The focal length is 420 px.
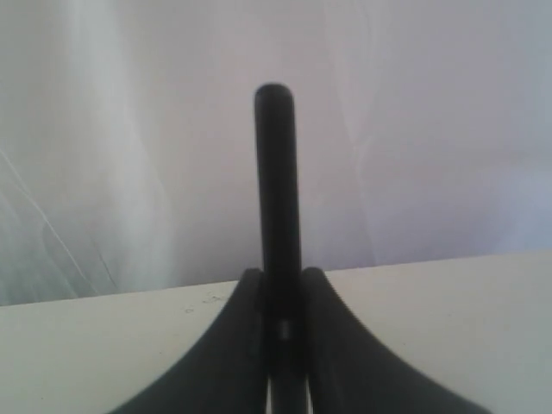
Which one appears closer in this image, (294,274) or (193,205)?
(294,274)

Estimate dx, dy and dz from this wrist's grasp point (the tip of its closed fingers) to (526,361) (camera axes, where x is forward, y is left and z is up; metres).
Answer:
(0.227, -0.202, -0.107)

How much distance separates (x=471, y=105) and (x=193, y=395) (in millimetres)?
461

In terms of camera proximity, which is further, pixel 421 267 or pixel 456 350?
pixel 421 267

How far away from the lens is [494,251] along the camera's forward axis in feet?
1.79

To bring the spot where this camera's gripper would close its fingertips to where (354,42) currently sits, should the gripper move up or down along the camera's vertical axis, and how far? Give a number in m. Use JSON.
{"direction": "up", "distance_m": 0.180}

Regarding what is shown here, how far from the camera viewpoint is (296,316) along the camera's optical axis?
10.1 cm

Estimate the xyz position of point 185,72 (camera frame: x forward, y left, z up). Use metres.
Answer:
(0.467, 0.099, 0.128)

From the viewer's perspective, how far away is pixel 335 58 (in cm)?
44.0

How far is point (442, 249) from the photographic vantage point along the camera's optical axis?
0.56 metres

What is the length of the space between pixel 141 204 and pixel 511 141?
46.0 centimetres

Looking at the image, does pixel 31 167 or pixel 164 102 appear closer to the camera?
pixel 164 102

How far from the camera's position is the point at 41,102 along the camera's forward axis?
0.52m

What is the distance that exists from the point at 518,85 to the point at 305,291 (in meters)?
0.43

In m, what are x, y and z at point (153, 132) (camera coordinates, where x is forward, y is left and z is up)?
(0.515, 0.148, 0.068)

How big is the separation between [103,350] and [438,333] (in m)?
0.35

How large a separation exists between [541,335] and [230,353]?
0.38 m

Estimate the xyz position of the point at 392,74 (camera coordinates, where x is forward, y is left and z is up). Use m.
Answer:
(0.444, -0.121, 0.118)

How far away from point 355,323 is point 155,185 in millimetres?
501

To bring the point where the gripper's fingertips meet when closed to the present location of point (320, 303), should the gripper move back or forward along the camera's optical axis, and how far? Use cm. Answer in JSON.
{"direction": "back", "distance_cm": 2.5}

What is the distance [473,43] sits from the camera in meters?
0.42

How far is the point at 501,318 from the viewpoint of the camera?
387 mm

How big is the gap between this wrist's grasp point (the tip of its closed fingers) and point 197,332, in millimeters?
374

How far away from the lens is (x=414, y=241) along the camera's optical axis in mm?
557

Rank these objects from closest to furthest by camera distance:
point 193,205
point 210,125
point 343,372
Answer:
point 343,372, point 210,125, point 193,205

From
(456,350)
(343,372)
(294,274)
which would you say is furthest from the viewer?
(456,350)

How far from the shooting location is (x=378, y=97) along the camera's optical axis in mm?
459
